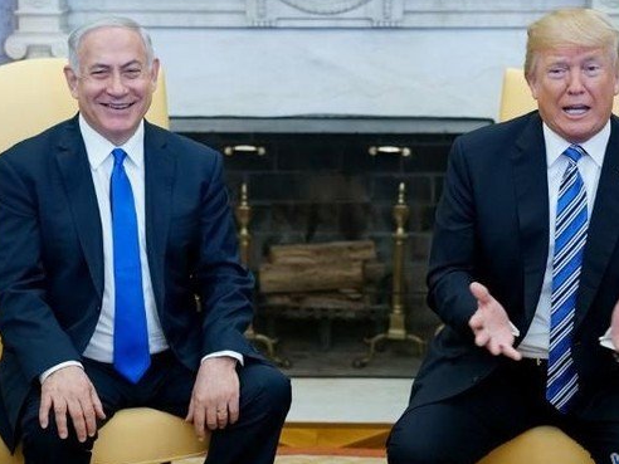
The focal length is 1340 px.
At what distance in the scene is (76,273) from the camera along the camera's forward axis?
2.74 metres

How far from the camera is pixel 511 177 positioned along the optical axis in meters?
2.70

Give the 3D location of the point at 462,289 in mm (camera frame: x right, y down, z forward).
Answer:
(301, 114, 2633)

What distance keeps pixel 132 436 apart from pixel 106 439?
52mm

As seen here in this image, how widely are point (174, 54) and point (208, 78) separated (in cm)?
14

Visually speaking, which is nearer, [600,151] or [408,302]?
[600,151]

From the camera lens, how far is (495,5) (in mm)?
4593

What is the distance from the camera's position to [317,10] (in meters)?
4.58

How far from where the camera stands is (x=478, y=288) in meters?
2.52

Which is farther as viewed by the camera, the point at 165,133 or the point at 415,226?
the point at 415,226

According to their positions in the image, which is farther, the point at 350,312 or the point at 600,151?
the point at 350,312

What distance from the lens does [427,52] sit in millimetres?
4624

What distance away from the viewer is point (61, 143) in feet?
9.16

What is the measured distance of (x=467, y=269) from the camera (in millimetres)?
2717

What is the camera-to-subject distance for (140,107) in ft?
9.08

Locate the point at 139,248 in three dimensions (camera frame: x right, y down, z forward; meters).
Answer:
(-0.35, 0.03, 2.76)

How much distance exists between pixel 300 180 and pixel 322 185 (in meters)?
0.08

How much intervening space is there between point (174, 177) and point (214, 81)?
1.87 metres

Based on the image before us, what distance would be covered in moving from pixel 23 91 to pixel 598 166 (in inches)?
53.8

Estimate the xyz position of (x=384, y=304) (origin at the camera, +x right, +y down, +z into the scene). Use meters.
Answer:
(0.26, 0.25, 4.57)

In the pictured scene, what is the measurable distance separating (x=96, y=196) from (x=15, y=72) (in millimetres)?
595
